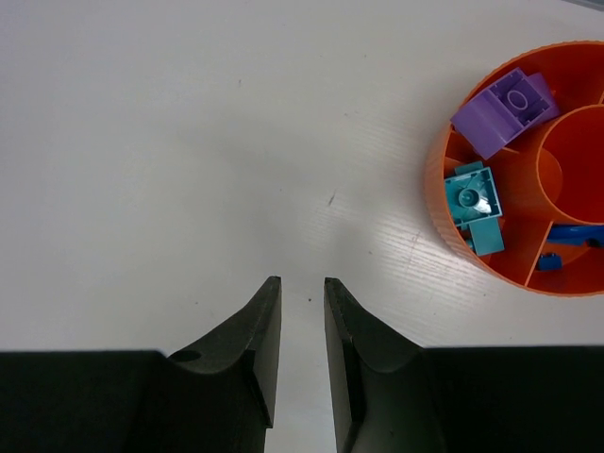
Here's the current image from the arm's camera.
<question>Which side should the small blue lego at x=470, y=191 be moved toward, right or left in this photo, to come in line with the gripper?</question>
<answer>left</answer>
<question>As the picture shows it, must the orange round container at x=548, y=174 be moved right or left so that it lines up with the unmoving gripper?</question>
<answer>left</answer>
